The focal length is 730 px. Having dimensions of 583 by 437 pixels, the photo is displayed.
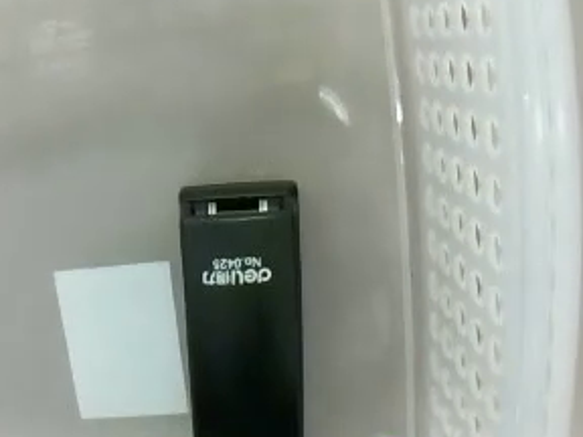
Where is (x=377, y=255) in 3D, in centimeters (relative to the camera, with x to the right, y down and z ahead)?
(2.5, 1.1, 21.5)

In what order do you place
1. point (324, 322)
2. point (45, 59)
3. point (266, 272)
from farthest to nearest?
point (324, 322)
point (45, 59)
point (266, 272)

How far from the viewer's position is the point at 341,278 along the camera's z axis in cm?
21.6

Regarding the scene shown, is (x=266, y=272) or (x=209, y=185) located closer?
(x=266, y=272)

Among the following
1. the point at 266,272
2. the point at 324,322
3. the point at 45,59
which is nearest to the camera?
the point at 266,272

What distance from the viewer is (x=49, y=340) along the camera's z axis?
0.21 metres

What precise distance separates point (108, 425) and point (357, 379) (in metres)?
0.08

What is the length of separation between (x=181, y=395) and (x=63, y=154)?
82 millimetres

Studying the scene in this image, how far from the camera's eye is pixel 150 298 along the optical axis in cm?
21.3

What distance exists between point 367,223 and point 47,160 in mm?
94

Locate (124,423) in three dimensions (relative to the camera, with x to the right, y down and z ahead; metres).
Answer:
(-0.052, 0.065, 0.222)

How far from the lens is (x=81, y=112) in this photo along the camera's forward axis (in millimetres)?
200

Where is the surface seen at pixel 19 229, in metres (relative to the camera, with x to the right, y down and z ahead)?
(-0.080, 0.002, 0.206)

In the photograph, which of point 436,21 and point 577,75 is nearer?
point 436,21

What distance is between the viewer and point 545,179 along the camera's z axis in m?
0.14

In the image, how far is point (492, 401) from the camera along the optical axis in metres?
0.17

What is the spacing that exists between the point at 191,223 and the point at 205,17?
0.06 meters

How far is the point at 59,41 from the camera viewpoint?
0.638 ft

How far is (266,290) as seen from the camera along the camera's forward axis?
6.84 inches

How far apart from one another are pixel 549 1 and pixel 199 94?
0.10m

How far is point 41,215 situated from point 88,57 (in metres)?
0.05

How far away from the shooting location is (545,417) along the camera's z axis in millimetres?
147

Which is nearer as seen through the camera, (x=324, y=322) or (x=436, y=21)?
(x=436, y=21)
